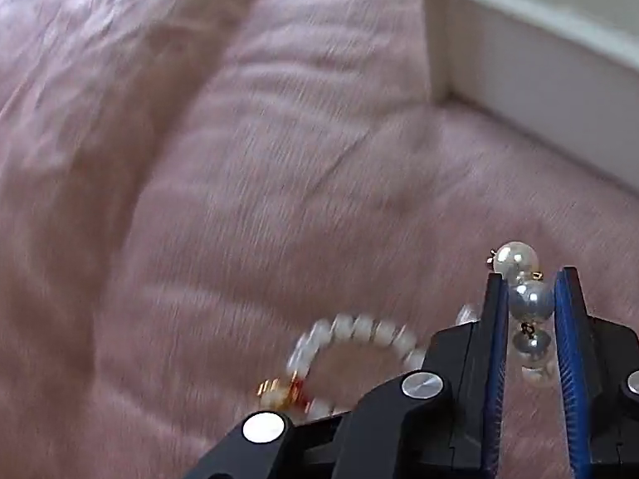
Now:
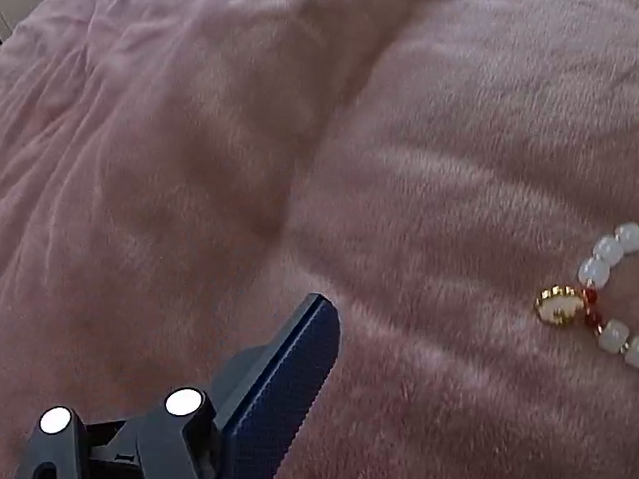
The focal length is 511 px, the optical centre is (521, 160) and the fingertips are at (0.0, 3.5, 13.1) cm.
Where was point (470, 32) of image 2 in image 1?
[198, 166]
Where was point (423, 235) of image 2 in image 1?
[180, 353]
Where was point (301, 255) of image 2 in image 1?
[110, 379]
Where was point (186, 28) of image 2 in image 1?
out of view
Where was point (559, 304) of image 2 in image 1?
[272, 395]
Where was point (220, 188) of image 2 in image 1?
[46, 334]
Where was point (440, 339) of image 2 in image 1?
[203, 431]
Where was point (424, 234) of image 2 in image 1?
[181, 352]
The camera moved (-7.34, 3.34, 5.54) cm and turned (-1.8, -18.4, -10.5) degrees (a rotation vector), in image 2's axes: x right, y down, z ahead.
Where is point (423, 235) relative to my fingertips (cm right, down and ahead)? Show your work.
Match in image 1: (180, 353)
Lens distortion: too large to triangulate
Estimated depth ≈ 18.6 cm
Right of the camera = (x - centre x) · depth / focal length = (423 - 521) · 18.6 / 511 = -3.6 cm
Down from the camera = (y - centre y) · depth / focal length = (235 - 160) · 18.6 / 511 = 2.7 cm
From the fingertips = (right, down, depth) - fingertips = (-3.6, 2.7, 18.6) - (0.0, 3.5, 13.1) = (-3.6, -0.8, 5.5) cm
If I closed now, would that point be between the fingertips? no
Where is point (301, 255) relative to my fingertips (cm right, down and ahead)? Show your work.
Match in image 1: (110, 379)
Lens distortion: too large to triangulate
Estimated depth ≈ 18.7 cm
Right of the camera ≈ -8.7 cm
Down from the camera ≈ 3.8 cm
From the fingertips = (right, down, depth) - fingertips = (-8.7, 3.8, 18.7) - (0.0, 3.5, 13.1) = (-8.7, 0.3, 5.6) cm
If I closed now, would that point be between the fingertips? no
